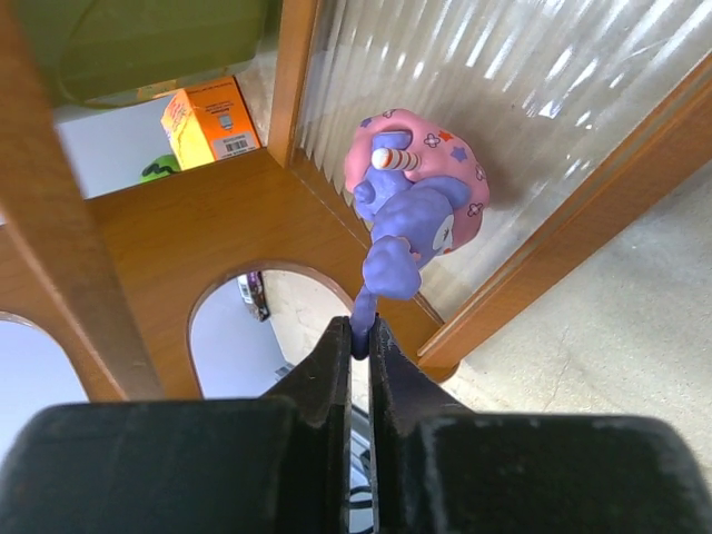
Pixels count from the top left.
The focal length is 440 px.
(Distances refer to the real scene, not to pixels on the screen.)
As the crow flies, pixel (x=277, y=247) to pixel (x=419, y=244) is 12.8cm.
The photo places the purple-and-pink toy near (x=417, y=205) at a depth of 14.9cm.
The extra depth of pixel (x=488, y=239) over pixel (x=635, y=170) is 8.7cm.
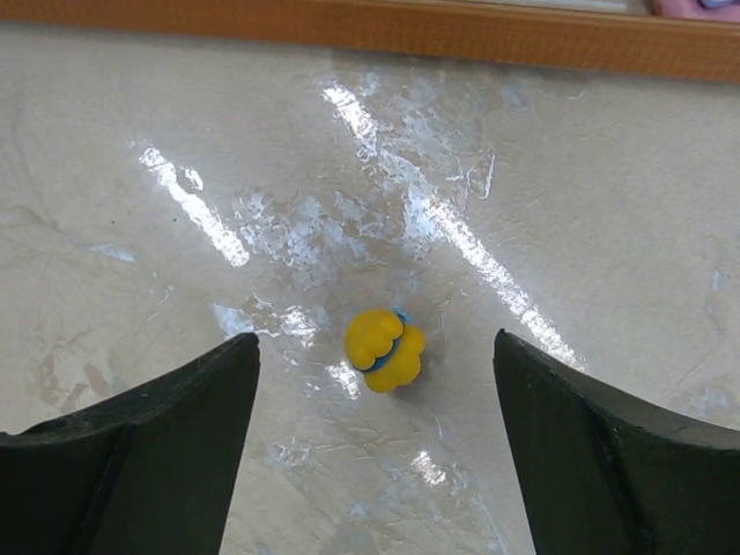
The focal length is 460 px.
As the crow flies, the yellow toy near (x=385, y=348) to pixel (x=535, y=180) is 10.8cm.
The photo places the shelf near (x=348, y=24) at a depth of 18.4cm.
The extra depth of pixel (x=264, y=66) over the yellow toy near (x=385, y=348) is 4.4cm.
